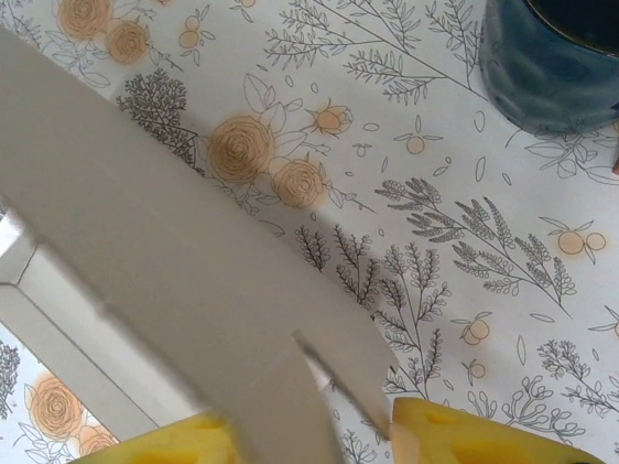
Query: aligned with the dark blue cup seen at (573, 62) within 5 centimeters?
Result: no
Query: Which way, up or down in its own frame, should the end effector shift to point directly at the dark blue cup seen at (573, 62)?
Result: up
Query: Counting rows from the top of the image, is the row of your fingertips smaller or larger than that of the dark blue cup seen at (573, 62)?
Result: larger
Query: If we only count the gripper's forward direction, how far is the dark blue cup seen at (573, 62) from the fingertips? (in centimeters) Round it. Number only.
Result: 8
